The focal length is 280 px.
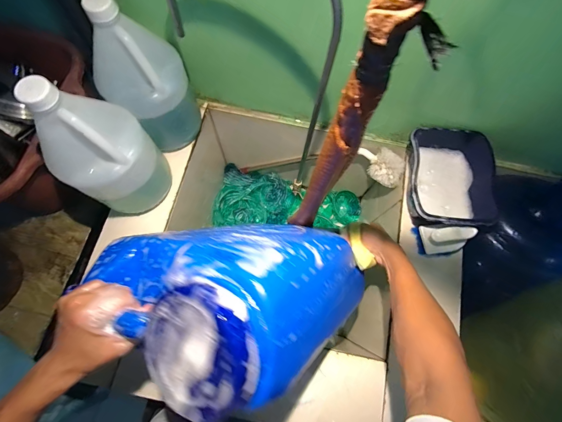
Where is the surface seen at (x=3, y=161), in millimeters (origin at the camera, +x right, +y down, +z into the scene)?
(-452, -80, 461)

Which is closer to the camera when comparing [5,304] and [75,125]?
[75,125]

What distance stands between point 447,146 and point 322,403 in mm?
581

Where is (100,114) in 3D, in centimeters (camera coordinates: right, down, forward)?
(-26.2, -13.9, 41.0)

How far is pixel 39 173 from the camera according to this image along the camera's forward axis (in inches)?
21.04

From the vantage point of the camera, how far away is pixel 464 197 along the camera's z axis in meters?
0.61

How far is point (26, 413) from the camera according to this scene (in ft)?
0.95

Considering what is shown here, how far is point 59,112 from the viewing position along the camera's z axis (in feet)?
1.17

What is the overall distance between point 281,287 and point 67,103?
36.7 centimetres

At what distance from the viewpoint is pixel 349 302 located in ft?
1.59

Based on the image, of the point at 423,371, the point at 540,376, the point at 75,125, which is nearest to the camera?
the point at 423,371

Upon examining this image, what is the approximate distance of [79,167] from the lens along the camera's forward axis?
428mm

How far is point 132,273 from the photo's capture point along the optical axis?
398 mm

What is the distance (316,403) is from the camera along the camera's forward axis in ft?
1.68

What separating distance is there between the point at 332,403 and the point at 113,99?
2.181 feet

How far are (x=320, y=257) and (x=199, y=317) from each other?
18.4cm

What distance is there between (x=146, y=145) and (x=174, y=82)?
4.74 inches

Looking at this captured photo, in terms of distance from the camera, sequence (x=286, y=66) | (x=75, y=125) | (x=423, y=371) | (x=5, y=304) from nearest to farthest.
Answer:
(x=423, y=371), (x=75, y=125), (x=5, y=304), (x=286, y=66)

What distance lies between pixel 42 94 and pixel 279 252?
0.34 m

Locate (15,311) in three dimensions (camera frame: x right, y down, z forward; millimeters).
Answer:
(-559, 211, 595)

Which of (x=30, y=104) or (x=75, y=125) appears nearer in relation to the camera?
(x=30, y=104)

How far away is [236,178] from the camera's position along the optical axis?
0.98 metres

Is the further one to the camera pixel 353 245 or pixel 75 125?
pixel 353 245
